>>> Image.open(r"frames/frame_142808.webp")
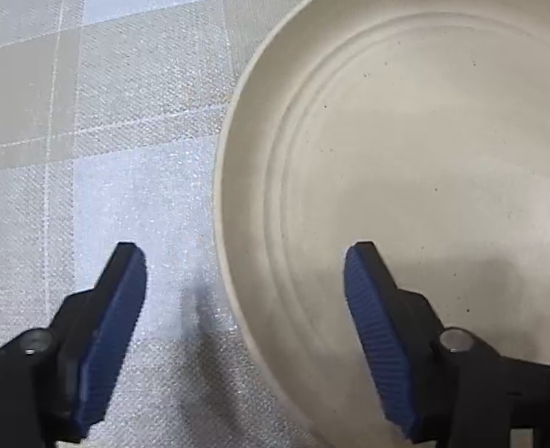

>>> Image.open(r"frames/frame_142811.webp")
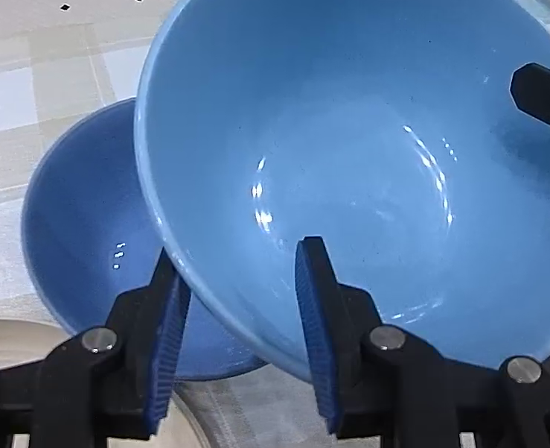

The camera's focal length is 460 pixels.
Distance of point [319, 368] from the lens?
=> The image puts point [319, 368] at a depth of 9 cm.
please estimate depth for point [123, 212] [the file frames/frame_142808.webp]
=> Point [123, 212] lies at roughly 17 cm from the camera.
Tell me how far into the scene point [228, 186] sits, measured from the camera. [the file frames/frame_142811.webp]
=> The depth at point [228, 186] is 16 cm.
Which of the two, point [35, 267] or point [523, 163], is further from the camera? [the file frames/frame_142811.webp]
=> Given point [35, 267] and point [523, 163], the farther one from the lens is point [35, 267].
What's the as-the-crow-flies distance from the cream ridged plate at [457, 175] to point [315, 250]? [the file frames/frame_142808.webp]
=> The 3D distance between the cream ridged plate at [457, 175] and point [315, 250] comes to 6 cm.
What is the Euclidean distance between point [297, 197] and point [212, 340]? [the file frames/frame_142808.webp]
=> As the crow flies, point [297, 197] to point [212, 340] is 6 cm.
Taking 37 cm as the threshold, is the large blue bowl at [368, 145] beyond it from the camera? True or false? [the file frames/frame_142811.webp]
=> false
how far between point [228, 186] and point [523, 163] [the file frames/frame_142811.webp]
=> A straight line from point [228, 186] to point [523, 163] would be 12 cm long.
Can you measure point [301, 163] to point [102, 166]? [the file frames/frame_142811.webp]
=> Measured in 3D, the distance from point [301, 163] to point [102, 166] is 13 cm.
